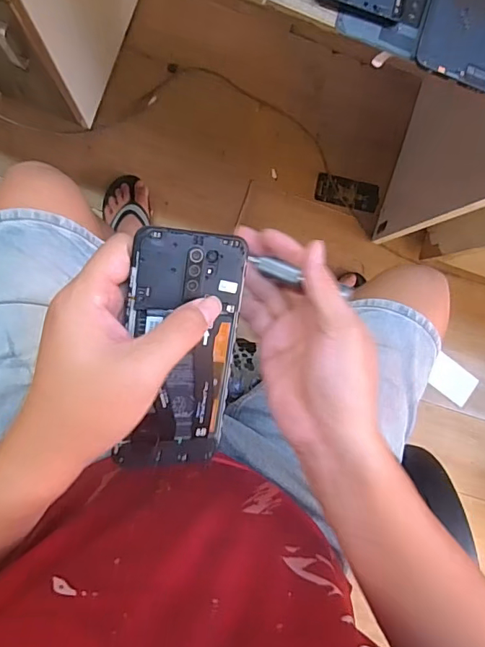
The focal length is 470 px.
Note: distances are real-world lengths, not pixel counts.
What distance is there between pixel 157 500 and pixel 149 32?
1.064 metres

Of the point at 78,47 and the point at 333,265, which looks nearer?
the point at 78,47

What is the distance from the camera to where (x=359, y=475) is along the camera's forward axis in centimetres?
32.2

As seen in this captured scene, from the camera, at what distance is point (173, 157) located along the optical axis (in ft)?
3.557

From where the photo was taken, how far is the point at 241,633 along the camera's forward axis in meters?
0.260

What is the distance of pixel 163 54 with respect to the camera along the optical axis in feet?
3.458

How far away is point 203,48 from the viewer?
106.9 cm

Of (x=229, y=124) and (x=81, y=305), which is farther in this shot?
(x=229, y=124)

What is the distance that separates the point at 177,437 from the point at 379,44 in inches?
13.78

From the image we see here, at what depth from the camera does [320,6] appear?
364 mm

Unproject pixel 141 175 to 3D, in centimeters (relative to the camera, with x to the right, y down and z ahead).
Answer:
(-23.5, -34.3, 106.7)

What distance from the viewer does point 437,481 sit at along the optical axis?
55.3 cm

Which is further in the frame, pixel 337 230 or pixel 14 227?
pixel 337 230

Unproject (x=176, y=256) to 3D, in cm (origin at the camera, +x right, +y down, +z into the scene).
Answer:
(-4.0, -4.1, 28.5)

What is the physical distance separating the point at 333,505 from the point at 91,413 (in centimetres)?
18.5

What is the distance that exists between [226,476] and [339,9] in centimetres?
40.5

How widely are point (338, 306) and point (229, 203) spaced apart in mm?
839

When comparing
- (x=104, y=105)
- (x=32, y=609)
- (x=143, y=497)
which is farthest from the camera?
(x=104, y=105)

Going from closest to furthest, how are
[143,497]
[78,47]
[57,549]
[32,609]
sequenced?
[32,609], [57,549], [143,497], [78,47]

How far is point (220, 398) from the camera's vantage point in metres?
0.329

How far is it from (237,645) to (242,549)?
8.4cm

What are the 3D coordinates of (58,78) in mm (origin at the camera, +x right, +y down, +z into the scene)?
(-327, -435, 808)

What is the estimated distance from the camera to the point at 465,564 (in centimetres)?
36.6
